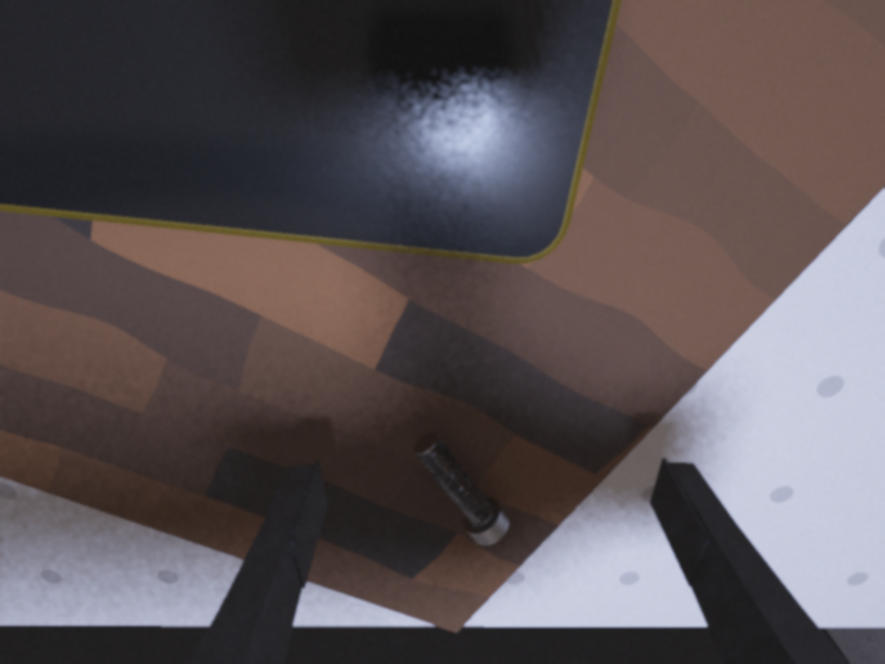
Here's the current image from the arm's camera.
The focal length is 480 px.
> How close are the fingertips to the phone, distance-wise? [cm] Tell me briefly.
roughly 8.9 cm
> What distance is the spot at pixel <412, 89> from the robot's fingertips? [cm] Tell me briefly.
8.8 cm.
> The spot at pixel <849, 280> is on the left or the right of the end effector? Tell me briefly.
Right, as far as I can tell.
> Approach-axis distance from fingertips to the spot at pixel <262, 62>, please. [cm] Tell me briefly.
Close to 1.3 cm.
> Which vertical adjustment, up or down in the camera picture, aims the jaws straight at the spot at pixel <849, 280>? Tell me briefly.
Direction: up.
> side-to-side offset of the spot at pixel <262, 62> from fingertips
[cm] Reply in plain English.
4.4 cm to the left to line up with the spot at pixel <262, 62>.
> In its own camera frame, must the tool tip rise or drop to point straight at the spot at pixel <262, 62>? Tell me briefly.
Up from the camera's view.
